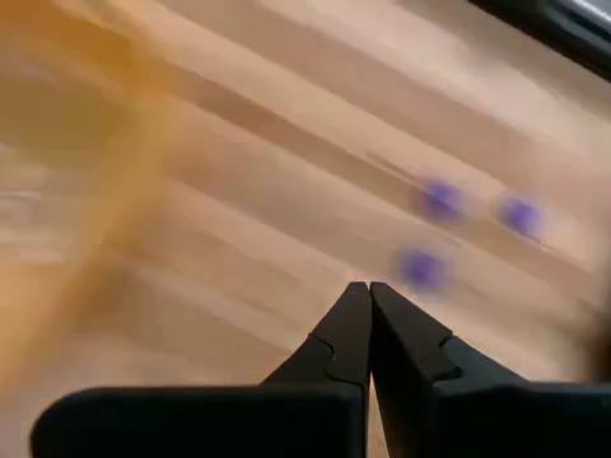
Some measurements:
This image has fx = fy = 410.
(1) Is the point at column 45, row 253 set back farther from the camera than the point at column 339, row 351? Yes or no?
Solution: Yes.
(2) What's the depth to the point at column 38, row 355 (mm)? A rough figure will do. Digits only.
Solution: 226
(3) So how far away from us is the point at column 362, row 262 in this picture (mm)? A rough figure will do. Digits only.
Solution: 242
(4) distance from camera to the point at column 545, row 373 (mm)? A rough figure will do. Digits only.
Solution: 245
